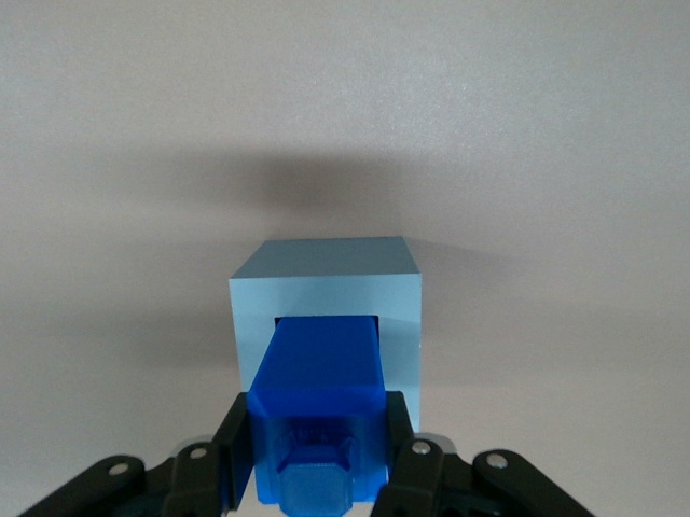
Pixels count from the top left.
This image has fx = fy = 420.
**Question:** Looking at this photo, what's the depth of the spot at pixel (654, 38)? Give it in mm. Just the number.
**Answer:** 240

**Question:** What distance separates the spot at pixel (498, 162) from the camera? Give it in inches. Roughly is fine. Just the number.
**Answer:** 10

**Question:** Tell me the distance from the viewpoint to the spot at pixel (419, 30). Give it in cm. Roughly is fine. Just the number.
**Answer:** 24

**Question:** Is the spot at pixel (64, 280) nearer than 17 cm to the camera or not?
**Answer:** no

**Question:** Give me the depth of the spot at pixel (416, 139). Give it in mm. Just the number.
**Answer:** 255

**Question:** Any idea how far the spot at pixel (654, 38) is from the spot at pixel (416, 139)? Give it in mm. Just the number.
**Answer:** 148

